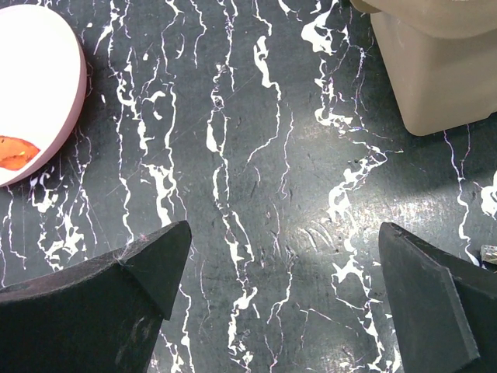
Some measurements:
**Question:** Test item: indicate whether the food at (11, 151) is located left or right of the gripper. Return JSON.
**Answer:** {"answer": "left"}

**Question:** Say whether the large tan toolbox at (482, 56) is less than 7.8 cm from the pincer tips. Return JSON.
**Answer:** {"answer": false}

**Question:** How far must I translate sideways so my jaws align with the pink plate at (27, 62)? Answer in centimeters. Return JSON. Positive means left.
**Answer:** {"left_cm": 27.9}

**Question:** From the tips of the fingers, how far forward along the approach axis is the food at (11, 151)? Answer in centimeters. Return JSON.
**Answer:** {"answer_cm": 15.6}

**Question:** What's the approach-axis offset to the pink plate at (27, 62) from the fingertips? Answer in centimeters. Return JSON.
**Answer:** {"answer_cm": 25.5}

